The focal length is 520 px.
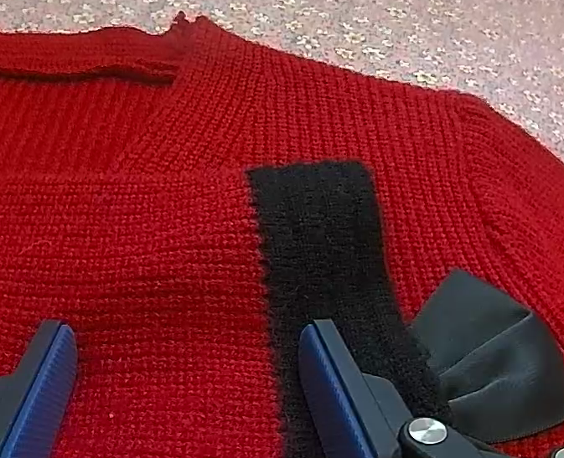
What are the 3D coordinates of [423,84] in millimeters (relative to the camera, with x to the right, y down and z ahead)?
(63, -61, 212)

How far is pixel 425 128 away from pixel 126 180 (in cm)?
10.3

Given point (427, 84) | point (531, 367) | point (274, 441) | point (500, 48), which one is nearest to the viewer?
point (274, 441)

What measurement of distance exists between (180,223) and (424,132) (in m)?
0.09

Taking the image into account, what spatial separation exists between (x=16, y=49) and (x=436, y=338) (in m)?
0.18

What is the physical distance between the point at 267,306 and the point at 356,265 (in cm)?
2.6

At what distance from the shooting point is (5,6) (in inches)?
7.88

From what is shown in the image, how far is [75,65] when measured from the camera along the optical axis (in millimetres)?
176

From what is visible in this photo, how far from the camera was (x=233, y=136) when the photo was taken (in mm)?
162

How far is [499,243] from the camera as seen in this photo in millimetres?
150

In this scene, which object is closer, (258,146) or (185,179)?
(185,179)

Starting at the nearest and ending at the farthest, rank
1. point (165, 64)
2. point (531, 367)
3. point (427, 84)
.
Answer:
1. point (531, 367)
2. point (165, 64)
3. point (427, 84)

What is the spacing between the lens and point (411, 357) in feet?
0.39

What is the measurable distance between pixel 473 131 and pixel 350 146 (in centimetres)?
5.0

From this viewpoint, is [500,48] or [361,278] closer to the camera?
[361,278]

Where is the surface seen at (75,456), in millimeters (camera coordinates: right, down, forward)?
(-40, 48, 92)

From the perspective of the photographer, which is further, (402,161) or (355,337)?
(402,161)

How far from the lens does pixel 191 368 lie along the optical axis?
0.11 metres

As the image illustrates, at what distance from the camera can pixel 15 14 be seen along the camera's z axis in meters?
0.20

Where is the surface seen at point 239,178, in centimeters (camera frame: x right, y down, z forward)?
(-1.1, -1.4, 13.8)

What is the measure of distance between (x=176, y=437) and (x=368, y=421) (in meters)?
0.04

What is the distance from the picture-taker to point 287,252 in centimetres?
12.9

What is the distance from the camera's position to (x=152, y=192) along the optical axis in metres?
0.14
